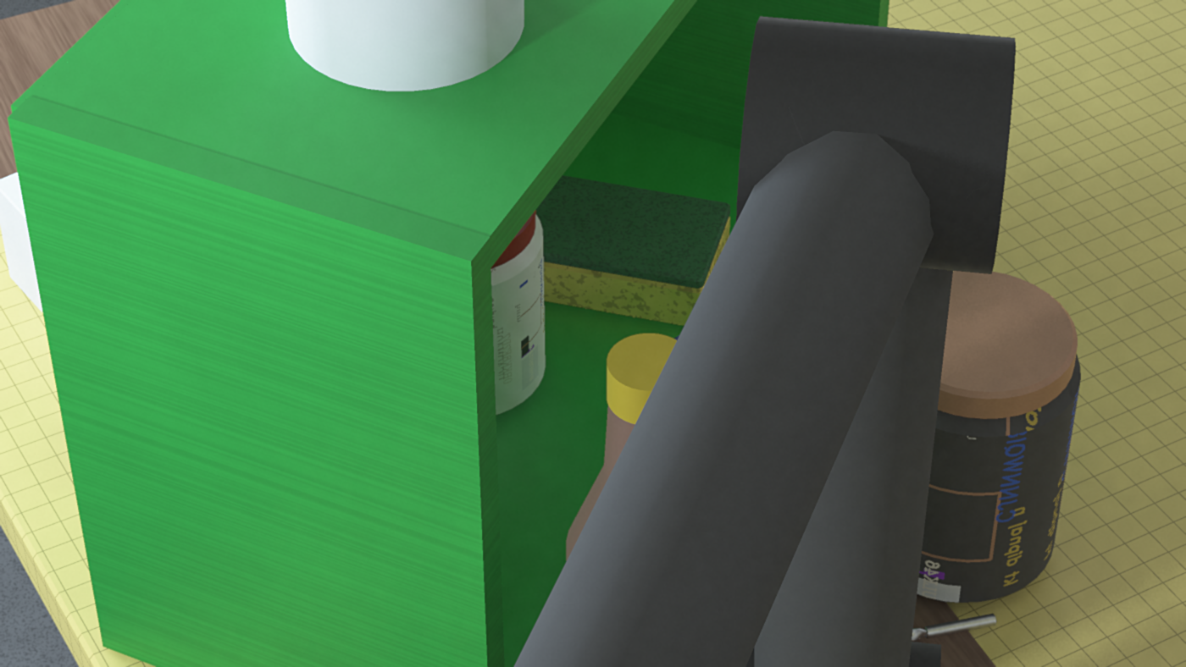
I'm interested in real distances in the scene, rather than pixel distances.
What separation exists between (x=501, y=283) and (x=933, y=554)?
22.1 centimetres

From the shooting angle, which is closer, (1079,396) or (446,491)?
(446,491)

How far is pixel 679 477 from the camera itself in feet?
2.35

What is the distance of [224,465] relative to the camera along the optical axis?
1053mm

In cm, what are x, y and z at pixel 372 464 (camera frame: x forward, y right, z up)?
(101.3, -8.2, -4.8)

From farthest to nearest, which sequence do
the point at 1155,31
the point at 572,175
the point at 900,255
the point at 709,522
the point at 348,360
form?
the point at 1155,31
the point at 572,175
the point at 348,360
the point at 900,255
the point at 709,522

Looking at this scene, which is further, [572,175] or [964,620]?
[572,175]

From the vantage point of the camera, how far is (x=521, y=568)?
118.6 centimetres

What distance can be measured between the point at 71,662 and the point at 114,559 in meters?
0.99

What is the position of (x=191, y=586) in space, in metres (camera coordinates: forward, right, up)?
(1.114, -0.163, -0.103)

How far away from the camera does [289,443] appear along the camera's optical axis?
1027 millimetres

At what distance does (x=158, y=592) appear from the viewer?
3.696 feet

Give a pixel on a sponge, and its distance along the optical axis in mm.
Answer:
[629,248], 1297 mm

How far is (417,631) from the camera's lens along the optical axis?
3.495 feet

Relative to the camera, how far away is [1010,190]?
1.40 meters

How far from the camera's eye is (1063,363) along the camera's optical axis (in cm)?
111.8

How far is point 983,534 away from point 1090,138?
0.35 metres
